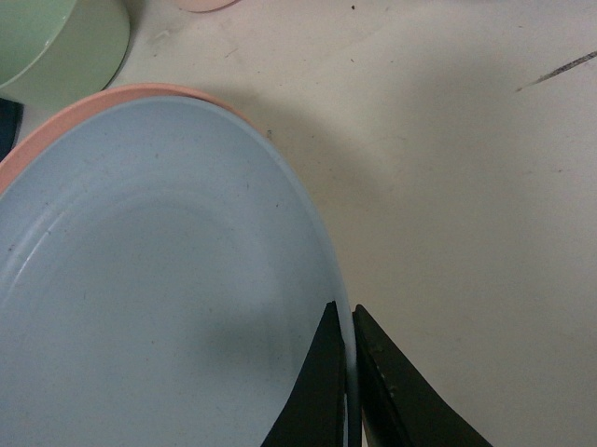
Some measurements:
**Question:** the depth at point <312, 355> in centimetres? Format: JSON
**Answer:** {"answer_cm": 7.8}

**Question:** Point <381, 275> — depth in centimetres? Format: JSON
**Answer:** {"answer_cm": 15.1}

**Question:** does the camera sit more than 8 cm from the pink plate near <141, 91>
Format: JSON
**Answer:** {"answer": true}

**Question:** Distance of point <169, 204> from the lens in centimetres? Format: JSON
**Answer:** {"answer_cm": 15.7}

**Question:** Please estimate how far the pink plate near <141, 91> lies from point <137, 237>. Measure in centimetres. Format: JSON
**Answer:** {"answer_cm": 6.8}

